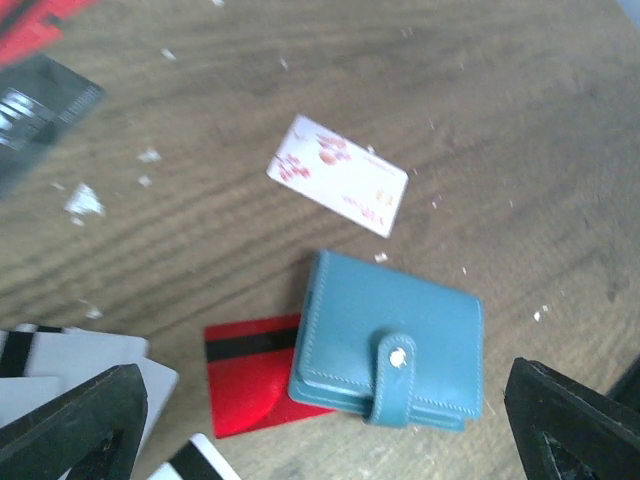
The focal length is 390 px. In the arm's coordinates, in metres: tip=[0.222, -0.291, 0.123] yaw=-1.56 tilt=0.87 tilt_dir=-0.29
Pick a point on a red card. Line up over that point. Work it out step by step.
Red card: at (250, 354)
Where the gripper would land: (252, 395)
Gap right in the picture: about -0.003 m
Gap up in the picture: about 0.020 m
Picture right, in the arm's axes = (cos(yaw), sin(yaw)) = (cos(-1.56), sin(-1.56)) = (0.011, -1.000)
Picture up, in the arm's axes = (-sin(yaw), cos(yaw)) = (1.000, 0.011)
Move = gap right * picture right + gap up * picture up = -0.003 * (0.011, -1.000) + 0.020 * (1.000, 0.011) = (0.020, 0.003) m
Goal = tip + move = (0.222, -0.291) + (0.020, 0.003) = (0.242, -0.288) m
Length of the move = sqrt(0.020^2 + 0.003^2) = 0.02022 m
Lined up to begin with (within 0.02 m)? 0.02022 >= 0.02, so no
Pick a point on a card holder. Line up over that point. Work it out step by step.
Card holder: at (390, 340)
Where the gripper would land: (252, 395)
Gap right in the picture: about 0.063 m
Gap up in the picture: about 0.026 m
Picture right, in the arm's axes = (cos(yaw), sin(yaw)) = (cos(-1.56), sin(-1.56)) = (0.011, -1.000)
Picture up, in the arm's axes = (-sin(yaw), cos(yaw)) = (1.000, 0.011)
Move = gap right * picture right + gap up * picture up = 0.063 * (0.011, -1.000) + 0.026 * (1.000, 0.011) = (0.027, -0.063) m
Goal = tip + move = (0.222, -0.291) + (0.027, -0.063) = (0.249, -0.354) m
Length of the move = sqrt(0.027^2 + (-0.063)^2) = 0.069 m
Lined up to begin with (within 0.02 m)? 0.069 >= 0.02, so no
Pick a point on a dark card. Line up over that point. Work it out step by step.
Dark card: at (45, 97)
Where the gripper would land: (252, 395)
Gap right in the picture: about -0.123 m
Gap up in the picture: about 0.152 m
Picture right, in the arm's axes = (cos(yaw), sin(yaw)) = (cos(-1.56), sin(-1.56)) = (0.011, -1.000)
Picture up, in the arm's axes = (-sin(yaw), cos(yaw)) = (1.000, 0.011)
Move = gap right * picture right + gap up * picture up = -0.123 * (0.011, -1.000) + 0.152 * (1.000, 0.011) = (0.151, 0.125) m
Goal = tip + move = (0.222, -0.291) + (0.151, 0.125) = (0.373, -0.166) m
Length of the move = sqrt(0.151^2 + 0.125^2) = 0.196 m
Lined up to begin with (within 0.02 m)? 0.196 >= 0.02, so no
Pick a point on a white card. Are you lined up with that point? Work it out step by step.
White card: at (23, 395)
Where the gripper would land: (252, 395)
Gap right in the picture: about -0.097 m
Gap up in the picture: about 0.000 m
Picture right, in the arm's axes = (cos(yaw), sin(yaw)) = (cos(-1.56), sin(-1.56)) = (0.011, -1.000)
Picture up, in the arm's axes = (-sin(yaw), cos(yaw)) = (1.000, 0.011)
Move = gap right * picture right + gap up * picture up = -0.097 * (0.011, -1.000) + 0.000 * (1.000, 0.011) = (-0.001, 0.097) m
Goal = tip + move = (0.222, -0.291) + (-0.001, 0.097) = (0.221, -0.194) m
Length of the move = sqrt((-0.001)^2 + 0.097^2) = 0.097 m
Lined up (within 0.02 m)? 0.097 >= 0.02, so no
